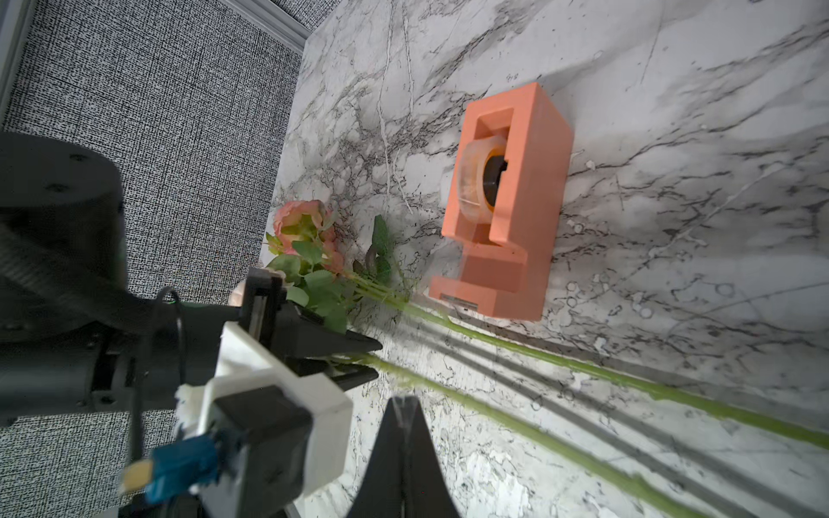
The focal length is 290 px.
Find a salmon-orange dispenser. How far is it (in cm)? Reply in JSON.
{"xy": [516, 135], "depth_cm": 15.1}
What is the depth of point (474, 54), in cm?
26.8
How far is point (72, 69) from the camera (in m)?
0.48
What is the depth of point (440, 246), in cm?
25.4
